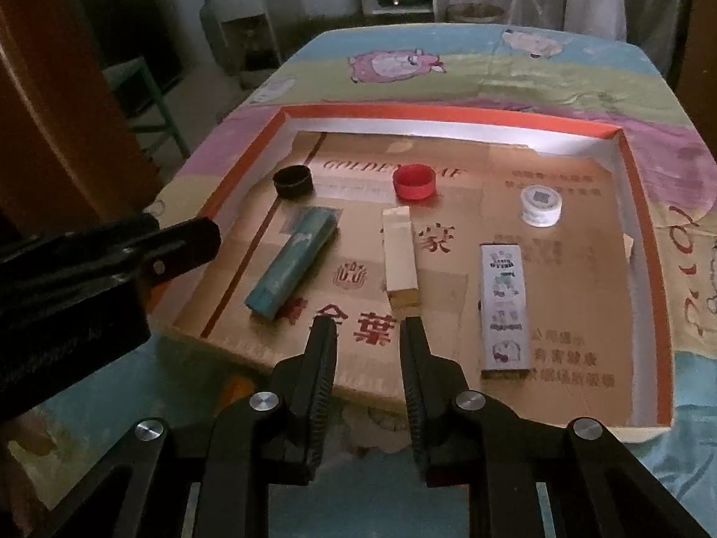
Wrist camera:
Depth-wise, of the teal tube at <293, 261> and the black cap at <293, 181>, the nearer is the teal tube.
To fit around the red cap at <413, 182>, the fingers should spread 3 cm.
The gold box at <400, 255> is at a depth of 21 cm.
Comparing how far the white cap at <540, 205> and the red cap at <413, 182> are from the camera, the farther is the red cap.
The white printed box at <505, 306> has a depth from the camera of 19 cm.
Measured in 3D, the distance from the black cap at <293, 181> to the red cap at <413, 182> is 9 cm.
